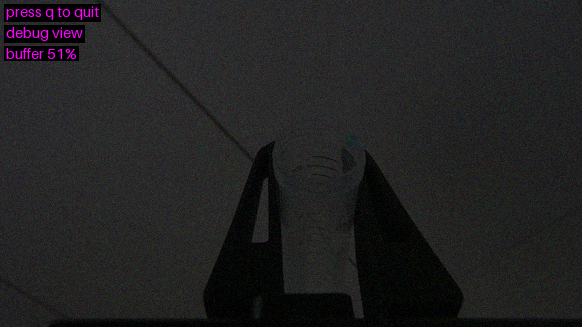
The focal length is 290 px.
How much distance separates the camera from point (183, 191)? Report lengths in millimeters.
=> About 398 mm.
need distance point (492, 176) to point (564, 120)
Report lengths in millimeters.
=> About 108 mm.
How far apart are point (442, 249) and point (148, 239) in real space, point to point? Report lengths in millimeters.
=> About 442 mm.
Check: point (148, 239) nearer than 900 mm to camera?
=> Yes.
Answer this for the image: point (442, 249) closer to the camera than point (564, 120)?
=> No.
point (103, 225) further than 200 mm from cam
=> Yes.
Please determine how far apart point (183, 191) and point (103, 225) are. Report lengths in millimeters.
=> About 134 mm.
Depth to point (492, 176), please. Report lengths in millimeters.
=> About 402 mm.
